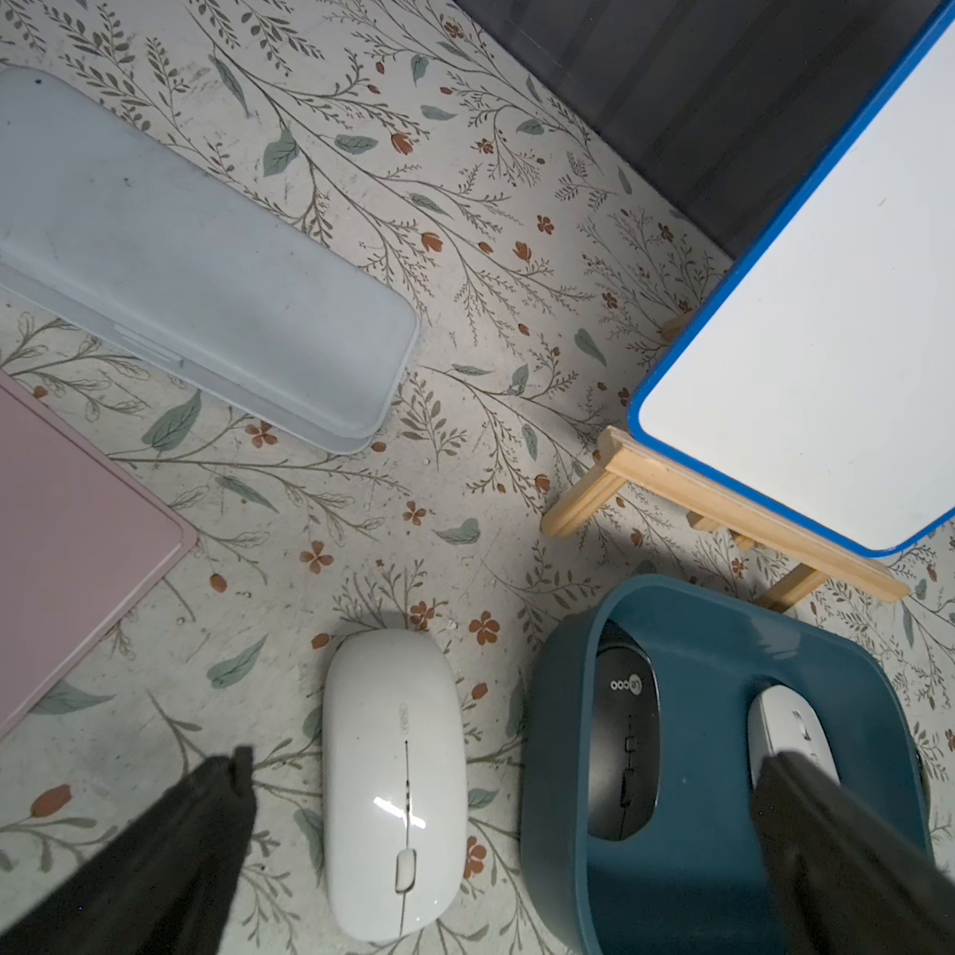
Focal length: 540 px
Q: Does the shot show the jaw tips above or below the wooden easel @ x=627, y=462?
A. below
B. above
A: A
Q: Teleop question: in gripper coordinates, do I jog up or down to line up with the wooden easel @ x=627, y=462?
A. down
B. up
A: A
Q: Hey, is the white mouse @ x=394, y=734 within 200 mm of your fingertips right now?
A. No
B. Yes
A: B
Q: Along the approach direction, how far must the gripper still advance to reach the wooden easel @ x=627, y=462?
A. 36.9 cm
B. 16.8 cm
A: B
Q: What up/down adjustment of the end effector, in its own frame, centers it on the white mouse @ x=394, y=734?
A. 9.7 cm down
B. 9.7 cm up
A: A
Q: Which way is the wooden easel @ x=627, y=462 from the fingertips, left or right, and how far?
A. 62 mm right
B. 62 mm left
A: A
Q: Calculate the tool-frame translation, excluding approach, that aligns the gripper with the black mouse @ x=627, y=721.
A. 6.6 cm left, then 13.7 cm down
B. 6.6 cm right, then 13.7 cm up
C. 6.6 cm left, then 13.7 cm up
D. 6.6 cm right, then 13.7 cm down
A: D
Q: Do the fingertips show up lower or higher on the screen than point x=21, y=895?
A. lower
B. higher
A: B
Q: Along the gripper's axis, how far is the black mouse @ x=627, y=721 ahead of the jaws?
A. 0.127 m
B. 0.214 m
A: A
